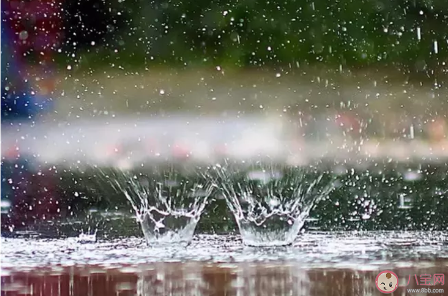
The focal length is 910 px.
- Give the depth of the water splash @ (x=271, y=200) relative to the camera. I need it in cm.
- Its depth is about 36.0cm.
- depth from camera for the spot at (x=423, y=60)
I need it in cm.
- About 36.7cm from the camera.
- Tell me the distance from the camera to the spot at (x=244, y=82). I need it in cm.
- Depth: 37.1cm.
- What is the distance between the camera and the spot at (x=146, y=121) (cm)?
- It's 37.1cm away.
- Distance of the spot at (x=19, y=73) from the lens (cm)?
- About 35.8cm from the camera.
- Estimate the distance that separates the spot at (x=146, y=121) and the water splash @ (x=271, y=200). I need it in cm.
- roughly 6.0cm
